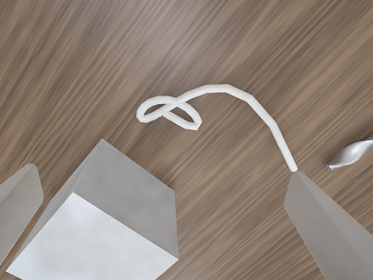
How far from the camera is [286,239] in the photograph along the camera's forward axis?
0.212 meters

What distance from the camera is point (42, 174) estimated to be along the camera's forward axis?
17.5cm

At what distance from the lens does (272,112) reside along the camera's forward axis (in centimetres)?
17.1

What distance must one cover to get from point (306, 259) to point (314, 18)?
177 millimetres

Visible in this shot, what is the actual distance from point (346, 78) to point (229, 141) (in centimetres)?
7.6

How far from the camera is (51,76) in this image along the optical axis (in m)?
0.152

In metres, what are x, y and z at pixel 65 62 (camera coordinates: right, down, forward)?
(-0.067, -0.043, 0.150)

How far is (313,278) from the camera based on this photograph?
9.07 inches

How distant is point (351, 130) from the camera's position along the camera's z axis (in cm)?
18.0

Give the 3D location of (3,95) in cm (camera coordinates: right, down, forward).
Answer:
(-10.6, -2.6, 15.3)

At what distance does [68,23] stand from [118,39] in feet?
0.088

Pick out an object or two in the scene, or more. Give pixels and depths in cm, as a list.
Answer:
- cube (102,235): 12.2 cm

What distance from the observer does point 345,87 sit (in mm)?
168

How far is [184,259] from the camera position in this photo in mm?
213

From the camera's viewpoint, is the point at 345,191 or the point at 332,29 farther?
the point at 345,191

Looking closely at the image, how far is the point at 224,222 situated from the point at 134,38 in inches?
5.48
